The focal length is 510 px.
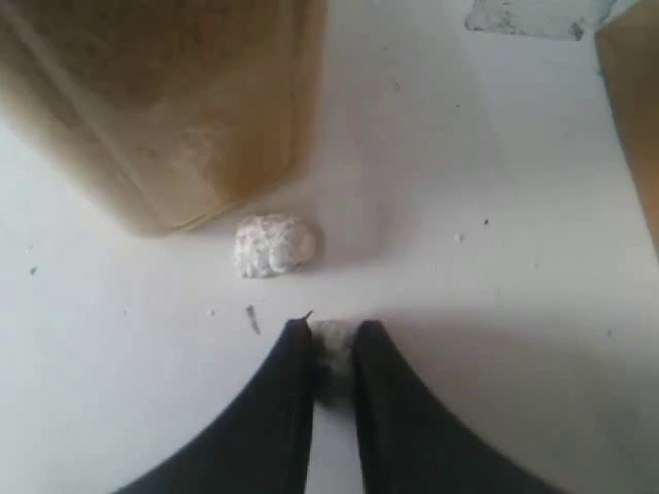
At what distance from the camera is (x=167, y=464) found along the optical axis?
6.5 centimetres

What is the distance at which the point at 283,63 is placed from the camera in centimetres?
8.3

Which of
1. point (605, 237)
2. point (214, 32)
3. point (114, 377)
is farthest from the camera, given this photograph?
point (605, 237)

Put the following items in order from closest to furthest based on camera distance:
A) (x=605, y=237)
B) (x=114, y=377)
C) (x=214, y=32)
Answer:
(x=214, y=32), (x=114, y=377), (x=605, y=237)

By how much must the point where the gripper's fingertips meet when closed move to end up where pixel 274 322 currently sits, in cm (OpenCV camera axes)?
(-1.6, -0.7, 1.0)

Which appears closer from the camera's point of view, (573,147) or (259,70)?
(259,70)

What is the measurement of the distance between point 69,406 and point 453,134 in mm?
124

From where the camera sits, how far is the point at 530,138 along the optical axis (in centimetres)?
15.3

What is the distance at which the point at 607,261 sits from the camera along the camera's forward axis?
14.4 cm

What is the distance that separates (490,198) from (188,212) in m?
0.084

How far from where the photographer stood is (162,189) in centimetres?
10.2

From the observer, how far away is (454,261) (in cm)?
13.9

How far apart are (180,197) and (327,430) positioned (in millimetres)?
66

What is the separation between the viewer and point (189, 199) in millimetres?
112

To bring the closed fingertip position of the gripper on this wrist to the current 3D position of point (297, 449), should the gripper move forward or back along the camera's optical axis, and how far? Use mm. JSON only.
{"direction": "back", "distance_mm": 37}

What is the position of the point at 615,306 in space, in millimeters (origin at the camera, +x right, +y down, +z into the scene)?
(78, 22, 140)

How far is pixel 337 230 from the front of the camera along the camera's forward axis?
139 mm

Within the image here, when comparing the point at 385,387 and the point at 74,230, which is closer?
the point at 385,387

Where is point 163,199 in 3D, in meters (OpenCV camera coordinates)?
(-0.035, -0.005, 0.106)

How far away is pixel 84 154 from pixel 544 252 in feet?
0.387

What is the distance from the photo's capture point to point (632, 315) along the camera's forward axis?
0.458 feet

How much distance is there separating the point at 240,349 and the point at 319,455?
0.103ft

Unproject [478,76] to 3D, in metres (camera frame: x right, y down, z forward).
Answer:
(0.046, -0.046, 0.158)

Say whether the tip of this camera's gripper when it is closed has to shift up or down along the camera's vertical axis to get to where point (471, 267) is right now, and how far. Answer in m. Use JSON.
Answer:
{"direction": "up", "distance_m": 0.020}

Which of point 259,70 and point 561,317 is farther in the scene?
point 561,317

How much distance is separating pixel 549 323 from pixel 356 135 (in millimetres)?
74

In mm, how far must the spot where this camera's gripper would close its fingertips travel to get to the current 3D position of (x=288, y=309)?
19
